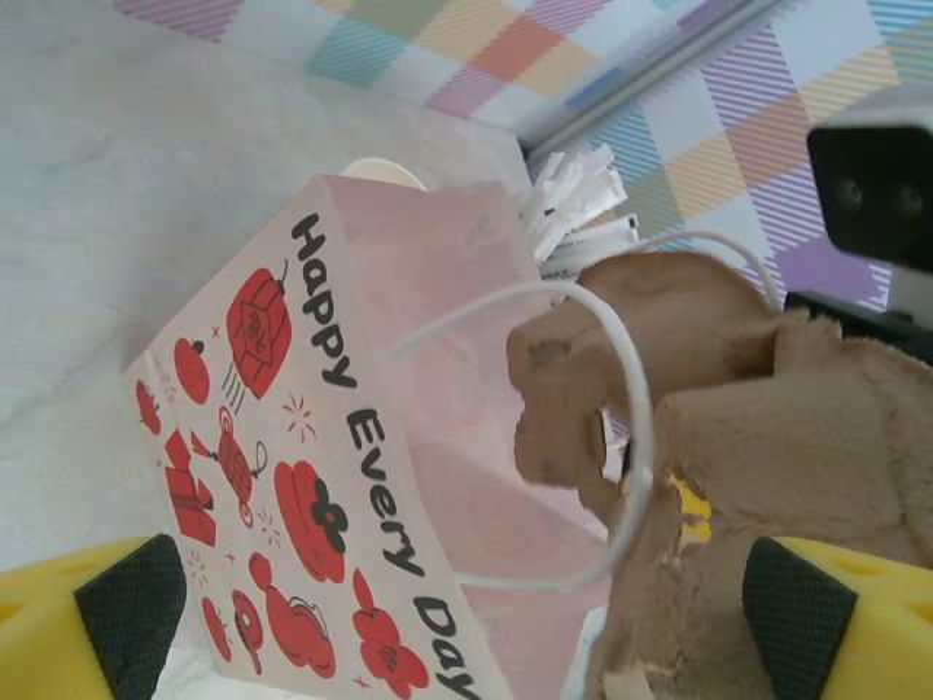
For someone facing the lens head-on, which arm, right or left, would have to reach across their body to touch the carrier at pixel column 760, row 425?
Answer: right
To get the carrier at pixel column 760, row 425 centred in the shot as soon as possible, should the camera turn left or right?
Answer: right
